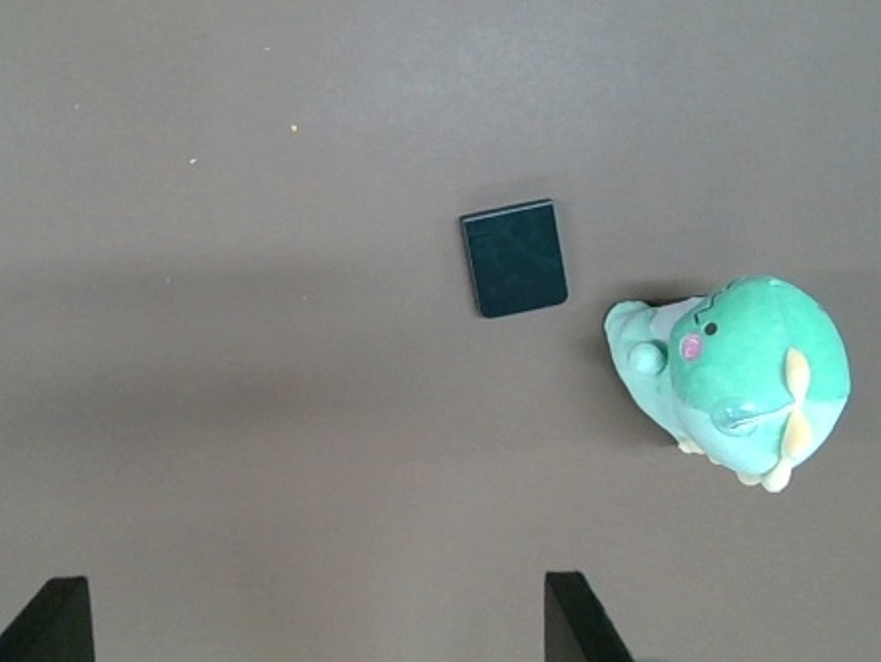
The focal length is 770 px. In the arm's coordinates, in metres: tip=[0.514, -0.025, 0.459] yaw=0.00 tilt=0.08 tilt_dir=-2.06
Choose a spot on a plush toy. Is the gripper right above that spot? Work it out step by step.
Plush toy: pixel (738, 369)
Spot straight below the gripper: (371, 276)
Gap right in the picture ≈ 0.222 m
Gap up in the picture ≈ -0.034 m
Picture right, in the arm's axes = (cos(yaw), sin(yaw)) = (cos(0.00), sin(0.00)) = (1.000, 0.000)
Picture up, in the arm's axes = (-sin(yaw), cos(yaw)) = (0.000, 1.000)
Move = gap right × picture right + gap up × picture up = 0.222 × (1.000, 0.000) + (-0.034) × (0.000, 1.000) = (0.222, -0.034) m
New position = tip + move = (0.514, -0.025) + (0.222, -0.034) = (0.736, -0.059) m
Length of the move = √(0.222² + (-0.034)²) = 0.225 m
Lined up (within 0.02 m)? 0.225 ≥ 0.02, so no
